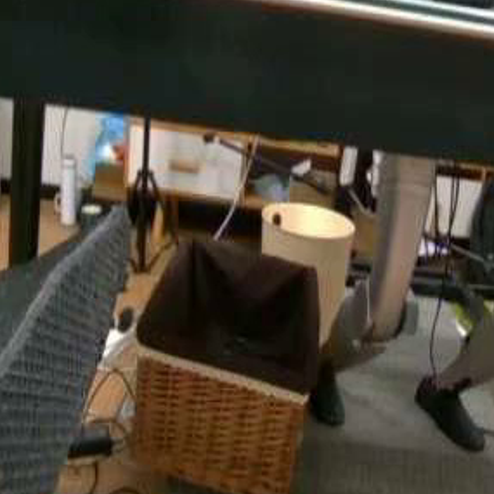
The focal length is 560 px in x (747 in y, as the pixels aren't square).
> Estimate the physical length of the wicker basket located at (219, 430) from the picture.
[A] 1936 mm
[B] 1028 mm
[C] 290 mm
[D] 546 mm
C
